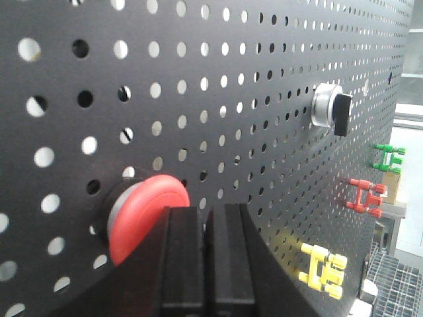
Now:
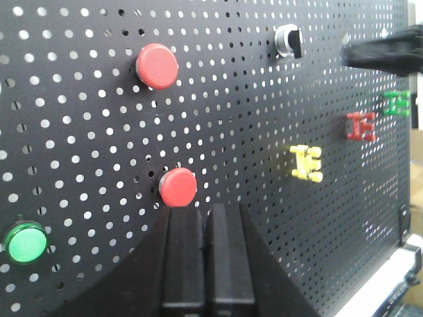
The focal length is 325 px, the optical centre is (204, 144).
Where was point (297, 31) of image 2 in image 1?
[348, 98]
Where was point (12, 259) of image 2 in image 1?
out of view
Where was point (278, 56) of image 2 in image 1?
[311, 125]
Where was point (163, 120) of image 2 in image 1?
hidden
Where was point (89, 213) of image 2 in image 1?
out of view
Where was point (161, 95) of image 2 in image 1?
hidden
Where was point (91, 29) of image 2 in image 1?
out of view
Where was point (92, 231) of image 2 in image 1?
out of view
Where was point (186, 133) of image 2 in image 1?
hidden
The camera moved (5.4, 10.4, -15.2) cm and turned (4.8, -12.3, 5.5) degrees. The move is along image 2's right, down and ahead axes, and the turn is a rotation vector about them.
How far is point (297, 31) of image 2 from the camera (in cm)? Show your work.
Match in image 1: (348, 98)
Lens distortion: small
Without the rotation = (348, 98) rotated by (-4.8, 12.3, -5.5) degrees = (435, 103)
Parallax in x = 435 - 297 = 138 px
Pixels from centre = 435 - 204 = 231 px
Depth = (focal length * move right - pixels from centre * move ahead) / parallax = (325 * 5.4 - 231 * (-15.2)) / 138 = (1755 - (-3511.2)) / 138 = 5266.2 / 138 = 38.2 cm
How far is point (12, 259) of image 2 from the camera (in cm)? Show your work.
Match in image 1: out of view, so can't triangulate
Depth by eye ~ 23.0 cm
